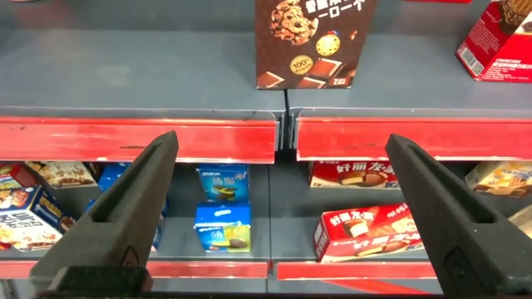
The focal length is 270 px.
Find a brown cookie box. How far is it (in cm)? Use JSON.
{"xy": [312, 41], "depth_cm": 21.7}
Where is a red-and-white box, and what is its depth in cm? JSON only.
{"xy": [503, 37], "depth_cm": 23.6}
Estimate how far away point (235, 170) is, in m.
0.527
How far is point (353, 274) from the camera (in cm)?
57.9
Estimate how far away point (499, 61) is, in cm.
24.7
